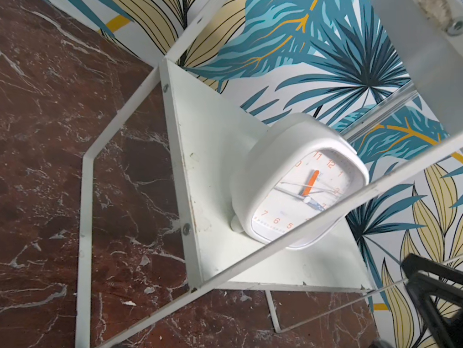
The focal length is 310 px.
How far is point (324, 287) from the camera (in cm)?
29.4
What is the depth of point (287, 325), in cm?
48.9
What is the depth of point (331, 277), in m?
0.314
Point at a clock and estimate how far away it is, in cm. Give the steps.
Position in the image: (303, 167)
Edges: (233, 209), (343, 139)
Apparent span = √((343 - 233)² + (209 - 139)²) = 130 px
Real span ≈ 8.7 cm
Distance from the camera = focal length × real span / apparent span = 310 × 8.7 / 130 = 20.7 cm
